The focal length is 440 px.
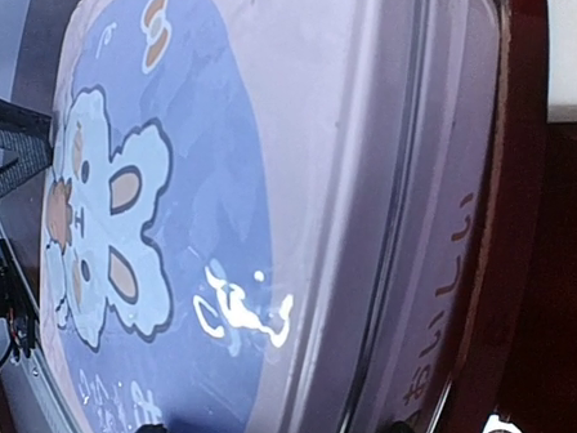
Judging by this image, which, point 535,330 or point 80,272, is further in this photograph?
point 80,272

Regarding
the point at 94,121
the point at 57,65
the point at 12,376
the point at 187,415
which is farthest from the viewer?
the point at 12,376

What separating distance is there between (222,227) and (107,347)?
0.221ft

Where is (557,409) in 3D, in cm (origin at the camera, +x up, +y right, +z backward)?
(-5.0, 7.1, -9.3)

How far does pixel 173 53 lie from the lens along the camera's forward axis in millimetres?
91

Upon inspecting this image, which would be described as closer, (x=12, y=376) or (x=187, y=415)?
(x=187, y=415)

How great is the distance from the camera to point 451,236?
3.00 inches

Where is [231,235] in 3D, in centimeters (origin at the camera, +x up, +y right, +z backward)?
(-0.3, -1.0, -7.5)

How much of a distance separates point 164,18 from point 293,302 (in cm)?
7.5

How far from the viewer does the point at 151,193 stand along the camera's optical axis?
9.5 cm

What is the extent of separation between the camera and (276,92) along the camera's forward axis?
6.8 centimetres

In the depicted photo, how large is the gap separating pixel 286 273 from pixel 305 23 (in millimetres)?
39

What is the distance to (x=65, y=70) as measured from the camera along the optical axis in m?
0.16

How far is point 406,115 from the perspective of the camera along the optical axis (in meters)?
0.06

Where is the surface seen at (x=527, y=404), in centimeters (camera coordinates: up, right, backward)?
(-5.0, 6.5, -9.9)

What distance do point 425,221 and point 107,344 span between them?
0.10 meters

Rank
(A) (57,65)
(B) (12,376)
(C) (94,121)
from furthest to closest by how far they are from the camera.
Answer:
(B) (12,376)
(A) (57,65)
(C) (94,121)

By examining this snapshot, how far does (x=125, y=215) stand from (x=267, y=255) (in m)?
0.05

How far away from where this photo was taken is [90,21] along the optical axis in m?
0.14

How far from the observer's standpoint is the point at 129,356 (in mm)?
105

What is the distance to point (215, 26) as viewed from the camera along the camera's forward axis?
0.262 ft

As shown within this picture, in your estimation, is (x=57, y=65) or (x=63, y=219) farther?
(x=57, y=65)

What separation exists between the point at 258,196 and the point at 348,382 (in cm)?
3.4
